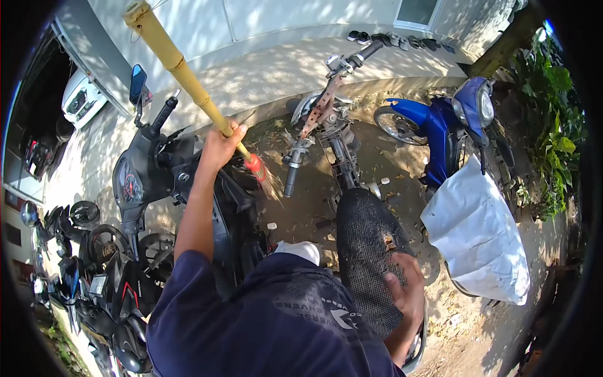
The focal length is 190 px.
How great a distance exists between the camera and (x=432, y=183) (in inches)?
42.90

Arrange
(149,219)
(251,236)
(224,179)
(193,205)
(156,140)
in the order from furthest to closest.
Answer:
(149,219) > (251,236) > (224,179) > (156,140) > (193,205)

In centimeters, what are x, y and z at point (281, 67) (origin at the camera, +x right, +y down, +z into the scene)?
(-13.4, -97.9, 140.2)

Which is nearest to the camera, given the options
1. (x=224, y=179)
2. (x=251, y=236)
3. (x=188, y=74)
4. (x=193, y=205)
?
(x=188, y=74)

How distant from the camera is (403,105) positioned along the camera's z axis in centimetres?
104.1

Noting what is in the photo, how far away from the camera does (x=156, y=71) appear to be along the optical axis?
1.26 meters

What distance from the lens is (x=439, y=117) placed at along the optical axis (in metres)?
0.88

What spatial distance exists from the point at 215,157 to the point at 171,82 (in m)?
1.88

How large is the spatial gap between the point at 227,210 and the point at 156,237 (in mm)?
769

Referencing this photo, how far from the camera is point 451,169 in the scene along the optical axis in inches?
36.22

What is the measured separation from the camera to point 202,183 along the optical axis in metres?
0.32

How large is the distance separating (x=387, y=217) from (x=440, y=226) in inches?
23.57

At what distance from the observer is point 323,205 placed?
55.49 inches

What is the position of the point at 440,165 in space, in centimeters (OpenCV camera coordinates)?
(89.6, -12.5, 96.1)

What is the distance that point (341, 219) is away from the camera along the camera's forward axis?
76.3cm

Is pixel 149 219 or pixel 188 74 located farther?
pixel 149 219

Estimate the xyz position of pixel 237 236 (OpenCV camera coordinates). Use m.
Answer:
(-0.307, 0.262, 0.930)

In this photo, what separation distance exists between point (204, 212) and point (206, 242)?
2.42 inches

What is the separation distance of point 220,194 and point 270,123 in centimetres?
93.5

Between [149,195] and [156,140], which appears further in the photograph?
[149,195]

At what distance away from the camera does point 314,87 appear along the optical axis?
1348 mm

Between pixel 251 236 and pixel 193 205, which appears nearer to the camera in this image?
pixel 193 205

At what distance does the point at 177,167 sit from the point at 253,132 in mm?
1068
